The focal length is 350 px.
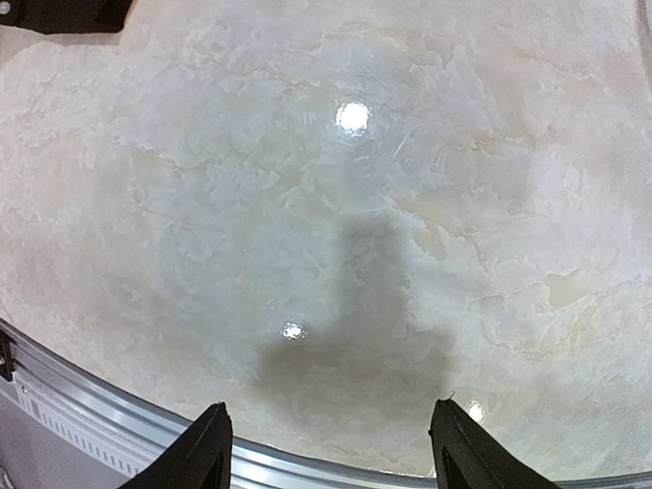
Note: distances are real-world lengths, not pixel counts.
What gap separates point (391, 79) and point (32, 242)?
341 millimetres

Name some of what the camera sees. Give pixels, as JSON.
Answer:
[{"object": "black garment", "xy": [61, 12]}]

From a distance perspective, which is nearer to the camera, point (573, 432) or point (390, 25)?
point (390, 25)

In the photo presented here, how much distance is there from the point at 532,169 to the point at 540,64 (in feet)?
0.25

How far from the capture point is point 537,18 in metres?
0.18

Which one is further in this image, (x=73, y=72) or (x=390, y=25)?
(x=73, y=72)

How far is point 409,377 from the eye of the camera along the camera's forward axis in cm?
23.3

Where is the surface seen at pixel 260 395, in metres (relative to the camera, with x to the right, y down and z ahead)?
(-0.052, 0.117, 0.247)

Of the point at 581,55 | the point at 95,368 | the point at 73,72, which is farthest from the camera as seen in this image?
the point at 95,368

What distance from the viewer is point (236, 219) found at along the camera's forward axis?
0.734ft

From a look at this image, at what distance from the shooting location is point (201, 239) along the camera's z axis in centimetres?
22.9

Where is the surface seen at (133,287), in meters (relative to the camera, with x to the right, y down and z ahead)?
(-0.151, 0.035, 0.242)

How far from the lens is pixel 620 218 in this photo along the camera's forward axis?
196 mm

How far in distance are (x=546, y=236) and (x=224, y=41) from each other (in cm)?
25.7

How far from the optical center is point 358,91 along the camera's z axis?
20.2 centimetres

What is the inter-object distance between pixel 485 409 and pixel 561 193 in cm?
17.1

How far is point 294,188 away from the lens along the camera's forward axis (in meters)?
0.22

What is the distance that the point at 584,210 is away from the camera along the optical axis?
19.9 cm
